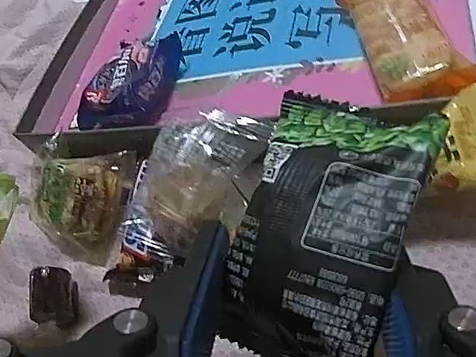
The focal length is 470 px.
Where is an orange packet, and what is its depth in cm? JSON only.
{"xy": [411, 53], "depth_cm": 21.0}
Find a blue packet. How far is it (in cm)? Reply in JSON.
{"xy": [130, 91], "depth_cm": 26.4}
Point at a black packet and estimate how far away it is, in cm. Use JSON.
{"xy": [314, 251], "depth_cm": 9.6}
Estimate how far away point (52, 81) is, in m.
0.311
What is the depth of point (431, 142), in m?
0.103
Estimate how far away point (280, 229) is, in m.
0.101
